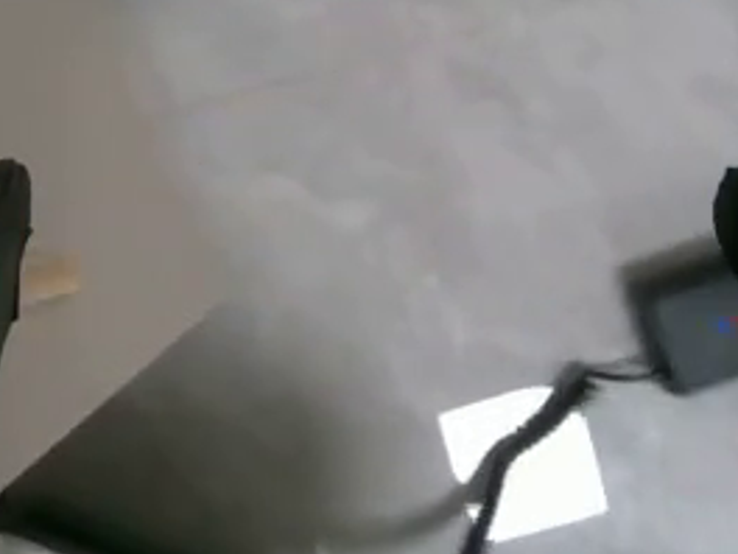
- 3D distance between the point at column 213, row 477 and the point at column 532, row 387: 28.2cm.
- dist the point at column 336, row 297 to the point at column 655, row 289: 26.6cm.
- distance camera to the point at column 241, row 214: 77.0cm.
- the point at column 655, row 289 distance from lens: 77.9cm.
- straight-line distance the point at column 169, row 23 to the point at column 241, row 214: 17.3cm.
